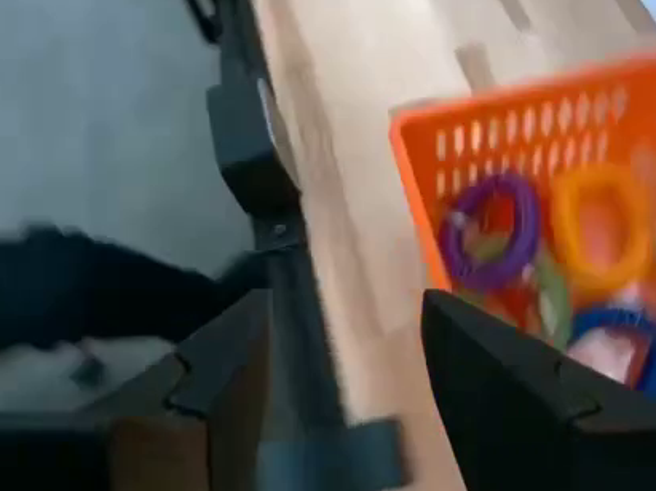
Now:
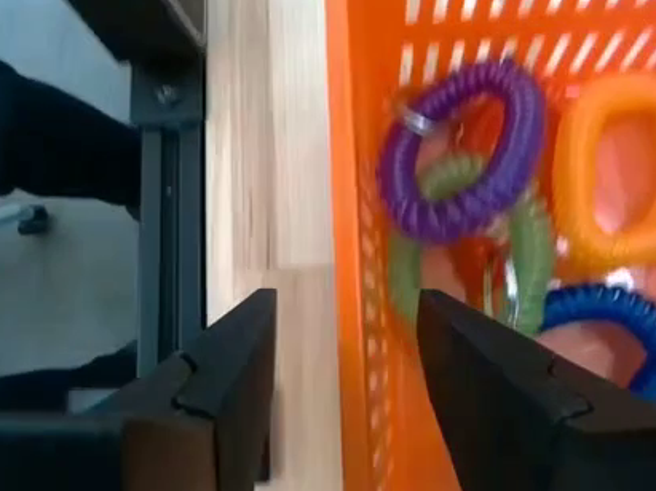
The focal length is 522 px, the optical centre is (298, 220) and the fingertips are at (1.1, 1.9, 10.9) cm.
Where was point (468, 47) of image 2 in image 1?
[479, 167]
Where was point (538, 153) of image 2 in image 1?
[541, 226]
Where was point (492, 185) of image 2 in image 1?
[517, 251]
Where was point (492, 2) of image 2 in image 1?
[489, 140]
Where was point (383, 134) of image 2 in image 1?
[438, 231]
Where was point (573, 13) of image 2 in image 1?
[542, 137]
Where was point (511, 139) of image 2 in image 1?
[522, 220]
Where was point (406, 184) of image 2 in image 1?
[462, 259]
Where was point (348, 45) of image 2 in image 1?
[415, 183]
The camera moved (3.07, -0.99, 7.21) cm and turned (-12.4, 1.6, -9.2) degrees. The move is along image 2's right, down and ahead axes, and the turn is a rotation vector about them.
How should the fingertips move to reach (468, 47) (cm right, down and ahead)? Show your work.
In image 1: (479, 167)
Lens distortion: small
Without the rotation = (479, 167) rotated by (12.4, -1.6, 9.2) degrees = (485, 80)
Shift in y = 80 - 47 = 33 px
Pixels from centre = 80 - 220 = -140 px
Depth = (focal length × move down - pixels from centre × move ahead) / shift = (522 × (-0.99) - (-140) × 7.21) / 33 = (-516.78 - (-1009.4)) / 33 = 492.62 / 33 = 14.9 cm
Right of the camera = (x - centre x) × depth / focal length = (468 - 298) × 14.9 / 522 = 4.9 cm
Down from the camera = (y - centre y) × depth / focal length = (47 - 220) × 14.9 / 522 = -4.9 cm
Offset = (right, down, depth) - fingertips = (4.9, -4.9, 14.9) - (1.1, 1.9, 10.9) = (3.8, -6.8, 4.0) cm
Between the fingers? no
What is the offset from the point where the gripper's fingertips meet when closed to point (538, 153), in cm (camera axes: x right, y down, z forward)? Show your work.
In image 1: (541, 226)
Lens distortion: small
Without the rotation = (541, 226) rotated by (12.4, -1.6, 9.2) degrees = (532, 151)
Shift in x = 532 - 538 = -6 px, too small to triangulate
Depth ≈ 12.2 cm
Right of the camera = (x - centre x) × depth / focal length = (538 - 298) × 12.2 / 522 = 5.6 cm
Down from the camera = (y - centre y) × depth / focal length = (153 - 220) × 12.2 / 522 = -1.6 cm
Offset = (right, down, depth) - fingertips = (5.6, -1.6, 12.2) - (1.1, 1.9, 10.9) = (4.5, -3.5, 1.3) cm
Between the fingers? no
